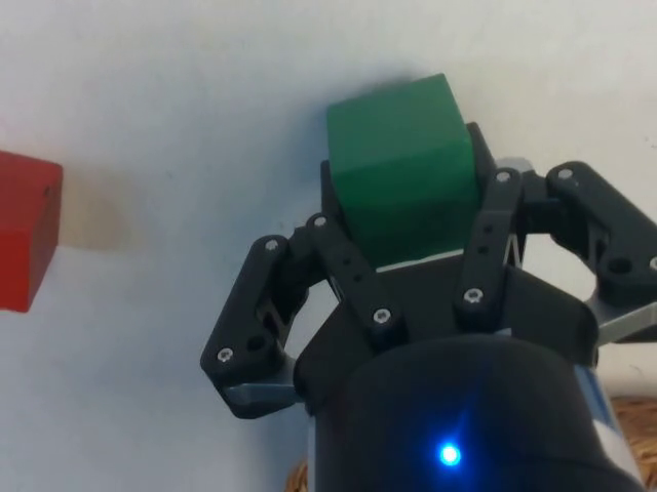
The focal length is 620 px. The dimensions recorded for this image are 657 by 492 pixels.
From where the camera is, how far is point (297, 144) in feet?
0.934

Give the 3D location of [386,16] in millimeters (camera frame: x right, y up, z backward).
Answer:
(22, 96, -251)

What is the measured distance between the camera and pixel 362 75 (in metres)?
0.266

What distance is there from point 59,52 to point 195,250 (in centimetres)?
11.1

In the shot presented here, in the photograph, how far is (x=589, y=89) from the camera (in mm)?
276

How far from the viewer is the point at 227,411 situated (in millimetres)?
406

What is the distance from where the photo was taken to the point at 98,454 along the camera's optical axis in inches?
16.87

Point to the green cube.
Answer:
(402, 169)

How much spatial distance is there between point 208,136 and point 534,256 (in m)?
0.183

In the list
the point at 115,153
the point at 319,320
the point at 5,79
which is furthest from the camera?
the point at 319,320

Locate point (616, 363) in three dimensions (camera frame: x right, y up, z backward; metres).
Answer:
(0.181, -0.067, -0.398)

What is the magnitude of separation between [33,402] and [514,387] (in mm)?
359

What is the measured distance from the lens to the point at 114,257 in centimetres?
32.1

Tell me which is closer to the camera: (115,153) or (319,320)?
(115,153)

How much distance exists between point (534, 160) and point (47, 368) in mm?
295

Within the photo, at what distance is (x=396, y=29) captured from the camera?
0.835ft

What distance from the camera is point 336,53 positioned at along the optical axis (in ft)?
0.851

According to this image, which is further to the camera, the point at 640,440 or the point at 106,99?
the point at 640,440
